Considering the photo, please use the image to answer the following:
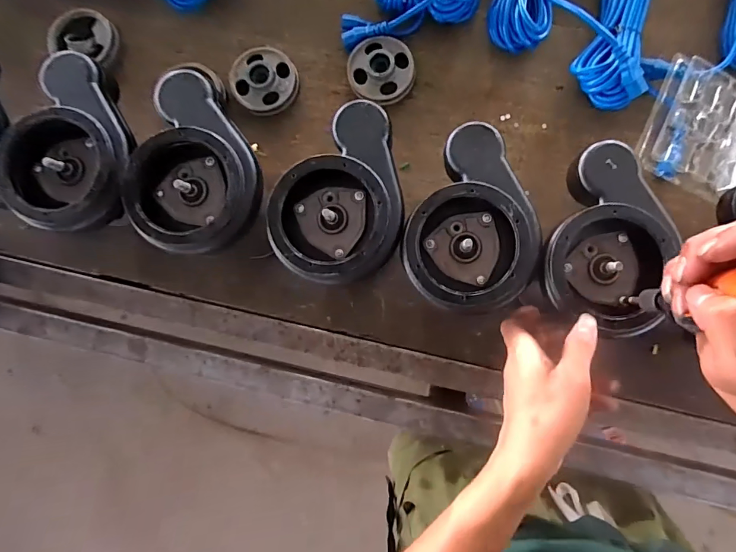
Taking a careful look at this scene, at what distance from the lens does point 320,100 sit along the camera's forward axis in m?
0.595

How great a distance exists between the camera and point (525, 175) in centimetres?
53.8

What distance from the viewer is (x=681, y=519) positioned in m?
1.147

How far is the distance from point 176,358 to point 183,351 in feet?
0.041

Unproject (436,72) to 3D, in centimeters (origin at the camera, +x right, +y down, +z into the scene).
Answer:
(9.7, -28.4, 57.3)

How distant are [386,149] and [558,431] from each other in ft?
0.905

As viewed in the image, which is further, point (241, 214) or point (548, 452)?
point (241, 214)

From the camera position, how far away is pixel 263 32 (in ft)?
2.021

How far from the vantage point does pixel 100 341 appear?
623 millimetres

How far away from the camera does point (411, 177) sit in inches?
22.24

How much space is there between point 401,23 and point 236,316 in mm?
451

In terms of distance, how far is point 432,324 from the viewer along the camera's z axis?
548 millimetres

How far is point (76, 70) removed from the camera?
16.92 inches

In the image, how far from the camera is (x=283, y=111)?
59.0cm

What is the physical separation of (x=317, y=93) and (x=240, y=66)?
0.110m

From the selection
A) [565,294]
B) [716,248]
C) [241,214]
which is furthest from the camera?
[241,214]

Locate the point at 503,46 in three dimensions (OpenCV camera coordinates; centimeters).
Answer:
(18.3, -30.9, 54.4)

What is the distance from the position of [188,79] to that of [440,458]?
1.809ft

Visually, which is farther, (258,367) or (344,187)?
(258,367)

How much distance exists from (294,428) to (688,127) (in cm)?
142.2

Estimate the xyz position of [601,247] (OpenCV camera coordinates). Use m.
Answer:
(0.213, -0.026, 0.359)

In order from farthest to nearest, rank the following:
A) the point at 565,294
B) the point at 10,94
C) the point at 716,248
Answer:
the point at 10,94 → the point at 565,294 → the point at 716,248

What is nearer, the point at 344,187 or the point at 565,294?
the point at 565,294
